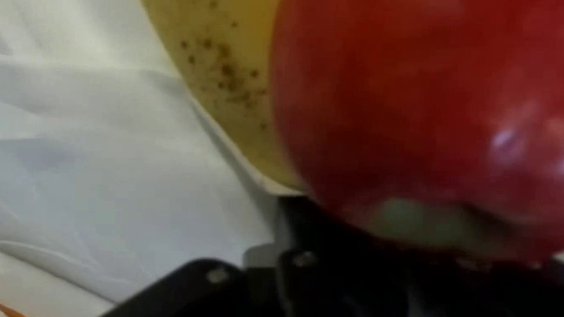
What is the depth value of the spot at pixel (36, 18)? Reply in plain English.
Answer: Close to 20.0 centimetres.
Depth comparison between the red apple at (487, 60) and the banana at (196, 28): which is farther? Reply in plain English.
Answer: It's the banana.
Depth ordering question: the spot at pixel (31, 245) in front of the spot at pixel (530, 232) relative to the camera?
Answer: No
Relative to the camera, is the spot at pixel (310, 29) farther off than the spot at pixel (5, 151)?
Answer: No
Quick one: depth of the spot at pixel (388, 148)? Reply in plain English.
Answer: Its depth is about 10.8 centimetres.
What's the camera depth reading for the spot at pixel (351, 180)? Reply in plain English.
Answer: About 11.7 centimetres from the camera.
Distance between the red apple at (487, 60) and the banana at (196, 28) please
Reply in plain English.
Answer: Looks like 7.6 centimetres.
